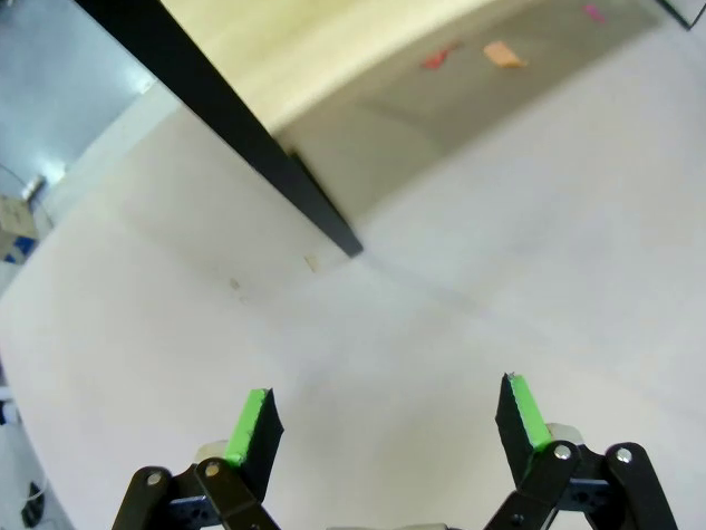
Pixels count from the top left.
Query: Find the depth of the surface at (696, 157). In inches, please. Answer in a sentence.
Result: The distance from the camera to the surface at (696, 157) is 9.6 inches.
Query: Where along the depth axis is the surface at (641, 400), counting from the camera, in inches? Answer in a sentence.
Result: The distance between the lens and the surface at (641, 400) is 8.9 inches.
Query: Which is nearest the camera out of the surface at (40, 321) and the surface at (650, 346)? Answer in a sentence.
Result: For the surface at (40, 321) versus the surface at (650, 346), closer to the camera is the surface at (650, 346).
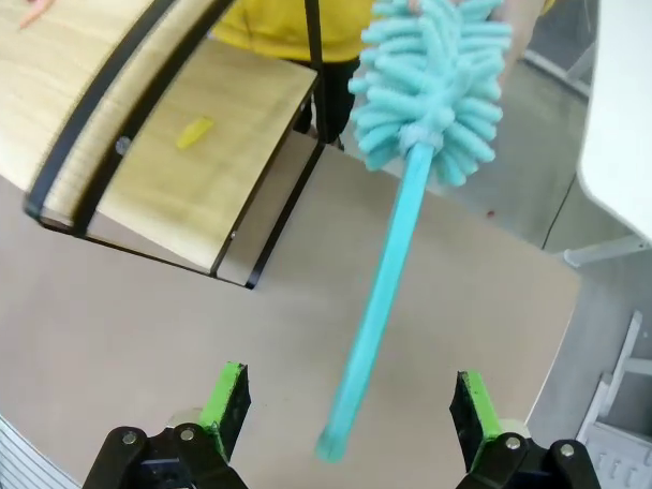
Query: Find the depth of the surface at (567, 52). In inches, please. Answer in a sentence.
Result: The distance from the camera to the surface at (567, 52) is 45.0 inches.
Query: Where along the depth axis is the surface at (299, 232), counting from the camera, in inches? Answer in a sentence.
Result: The distance between the lens and the surface at (299, 232) is 18.7 inches.
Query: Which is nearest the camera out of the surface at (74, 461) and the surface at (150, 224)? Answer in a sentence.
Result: For the surface at (74, 461) versus the surface at (150, 224), closer to the camera is the surface at (150, 224).
